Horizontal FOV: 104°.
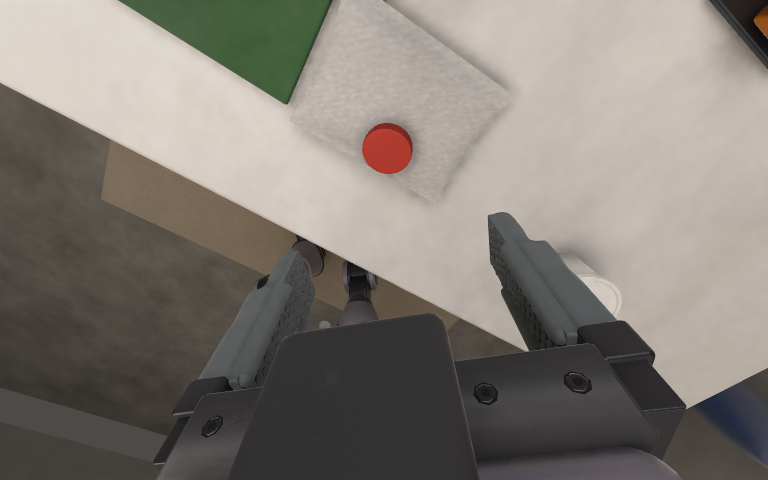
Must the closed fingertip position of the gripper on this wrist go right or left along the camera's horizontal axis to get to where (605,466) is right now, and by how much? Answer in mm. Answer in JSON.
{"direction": "right", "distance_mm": 29}

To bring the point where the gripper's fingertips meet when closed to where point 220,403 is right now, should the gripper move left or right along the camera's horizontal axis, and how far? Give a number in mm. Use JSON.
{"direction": "left", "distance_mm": 45}

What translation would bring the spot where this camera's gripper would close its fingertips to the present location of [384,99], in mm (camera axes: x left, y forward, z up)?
(5, 188, 168)

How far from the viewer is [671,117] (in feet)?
1.256

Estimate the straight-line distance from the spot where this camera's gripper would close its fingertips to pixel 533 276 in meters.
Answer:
0.071

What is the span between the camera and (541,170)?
419 millimetres

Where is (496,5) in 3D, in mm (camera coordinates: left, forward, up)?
(-121, 329, 253)

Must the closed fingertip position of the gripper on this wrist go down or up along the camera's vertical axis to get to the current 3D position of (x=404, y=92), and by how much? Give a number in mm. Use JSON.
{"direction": "up", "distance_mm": 174}

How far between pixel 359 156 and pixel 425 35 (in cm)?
15.2

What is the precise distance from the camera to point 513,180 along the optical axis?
0.427 metres

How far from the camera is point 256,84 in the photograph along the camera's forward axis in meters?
0.363

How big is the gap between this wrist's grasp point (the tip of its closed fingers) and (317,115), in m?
0.275

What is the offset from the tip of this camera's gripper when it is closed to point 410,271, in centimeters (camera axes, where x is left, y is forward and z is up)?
(-3.8, 35.0, -4.4)

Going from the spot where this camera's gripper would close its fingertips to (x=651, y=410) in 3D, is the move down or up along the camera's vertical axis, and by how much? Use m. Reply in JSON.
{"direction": "down", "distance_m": 0.027}

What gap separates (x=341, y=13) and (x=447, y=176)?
218 millimetres

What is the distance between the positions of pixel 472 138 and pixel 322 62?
19.7 centimetres

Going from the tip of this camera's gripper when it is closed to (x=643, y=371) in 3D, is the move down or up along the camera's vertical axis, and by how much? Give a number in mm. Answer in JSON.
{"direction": "down", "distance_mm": 22}

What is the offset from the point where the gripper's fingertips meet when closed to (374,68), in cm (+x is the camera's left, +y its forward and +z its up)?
(1.6, 17.5, 19.6)

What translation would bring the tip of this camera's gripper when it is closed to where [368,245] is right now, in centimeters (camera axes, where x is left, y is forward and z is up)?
(3.0, 32.6, -0.1)

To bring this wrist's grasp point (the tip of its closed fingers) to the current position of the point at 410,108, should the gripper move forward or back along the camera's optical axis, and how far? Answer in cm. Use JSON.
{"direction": "forward", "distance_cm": 19.2}
